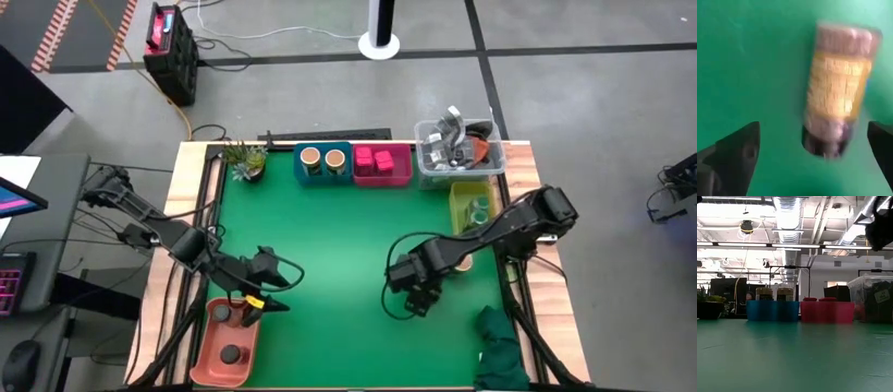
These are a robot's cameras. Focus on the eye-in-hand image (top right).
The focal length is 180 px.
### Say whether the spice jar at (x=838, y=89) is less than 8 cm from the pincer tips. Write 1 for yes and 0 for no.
1

